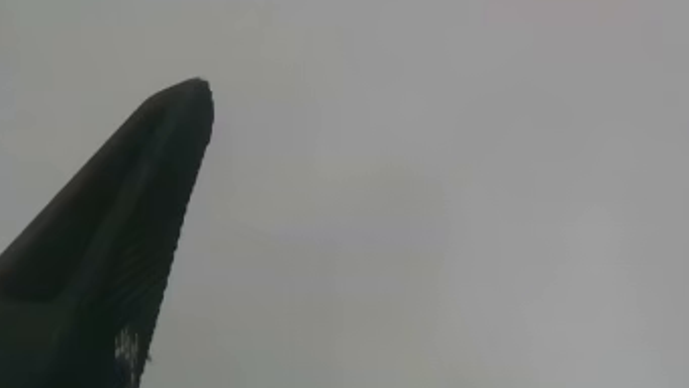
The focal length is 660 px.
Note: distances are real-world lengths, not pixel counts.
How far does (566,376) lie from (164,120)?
0.616ft

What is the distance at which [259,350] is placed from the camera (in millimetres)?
248

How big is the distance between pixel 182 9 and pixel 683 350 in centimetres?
32.8

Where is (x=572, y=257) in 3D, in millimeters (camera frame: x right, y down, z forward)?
(96, 27, 272)

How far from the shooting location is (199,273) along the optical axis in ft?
0.892

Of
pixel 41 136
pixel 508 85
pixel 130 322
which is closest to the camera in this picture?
pixel 130 322

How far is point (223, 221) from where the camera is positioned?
0.290m

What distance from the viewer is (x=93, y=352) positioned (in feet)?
0.262

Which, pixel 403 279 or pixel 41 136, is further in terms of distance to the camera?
pixel 41 136

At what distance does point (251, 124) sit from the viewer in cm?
33.2

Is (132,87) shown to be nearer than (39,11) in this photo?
Yes

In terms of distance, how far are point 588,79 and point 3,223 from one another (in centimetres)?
29.7

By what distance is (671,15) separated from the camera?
39.5cm

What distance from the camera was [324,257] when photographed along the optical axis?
0.903 ft

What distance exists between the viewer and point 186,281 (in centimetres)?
26.9

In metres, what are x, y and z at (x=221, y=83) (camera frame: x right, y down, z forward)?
(-0.065, -0.059, 0.354)

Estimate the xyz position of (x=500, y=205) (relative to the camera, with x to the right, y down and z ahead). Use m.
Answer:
(0.070, 0.005, 0.292)

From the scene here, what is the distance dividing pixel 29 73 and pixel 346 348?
0.237m

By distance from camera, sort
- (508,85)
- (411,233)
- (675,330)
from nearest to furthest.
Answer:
(675,330), (411,233), (508,85)

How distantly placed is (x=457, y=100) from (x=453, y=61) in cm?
3.4

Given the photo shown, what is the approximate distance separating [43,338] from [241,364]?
17.7cm

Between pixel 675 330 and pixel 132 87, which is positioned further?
pixel 132 87

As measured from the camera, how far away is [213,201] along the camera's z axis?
0.298 m
